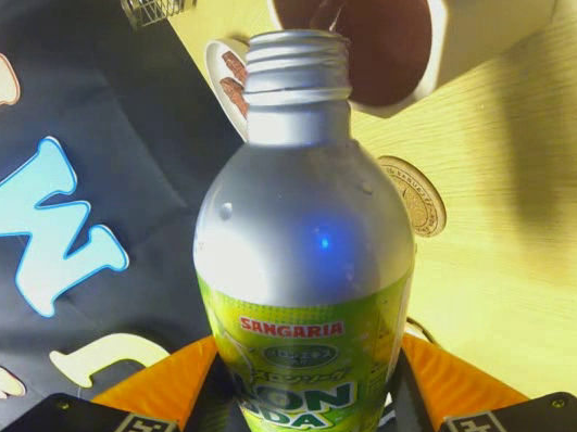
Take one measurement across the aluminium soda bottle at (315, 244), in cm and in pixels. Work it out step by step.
Physical size ≈ 5.8 cm
Edge pixels: (198, 274), (409, 221)
Size in pixels = sqrt((409 - 198)^2 + (274 - 221)^2) = 218 px
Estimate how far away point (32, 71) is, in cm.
56.9
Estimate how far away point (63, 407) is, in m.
0.06
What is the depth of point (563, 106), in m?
0.15
